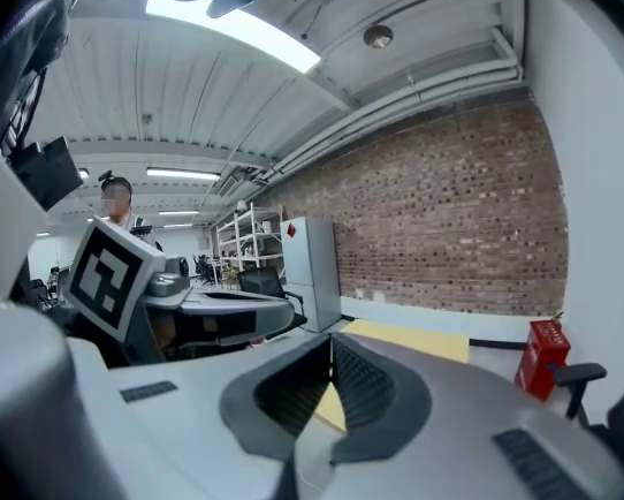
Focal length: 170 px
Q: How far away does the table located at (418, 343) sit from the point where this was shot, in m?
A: 0.61
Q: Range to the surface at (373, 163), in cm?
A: 182
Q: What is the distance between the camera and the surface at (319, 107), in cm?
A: 176
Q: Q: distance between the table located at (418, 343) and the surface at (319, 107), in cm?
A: 244
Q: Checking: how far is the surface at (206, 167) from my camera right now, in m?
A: 2.85
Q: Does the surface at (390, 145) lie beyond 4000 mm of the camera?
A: no
